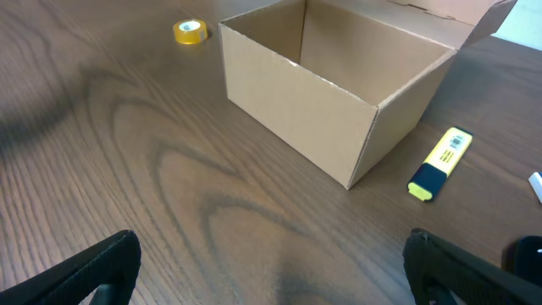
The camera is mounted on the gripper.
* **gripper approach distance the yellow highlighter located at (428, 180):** 14.9 cm.
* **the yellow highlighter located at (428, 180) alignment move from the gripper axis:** Right: 14.8 cm; down: 6.0 cm.
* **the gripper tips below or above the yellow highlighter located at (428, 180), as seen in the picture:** Below.
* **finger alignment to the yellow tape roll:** Left: 13.4 cm; up: 6.7 cm.
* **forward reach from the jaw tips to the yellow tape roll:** 42.3 cm.
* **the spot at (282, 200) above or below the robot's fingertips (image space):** Above.
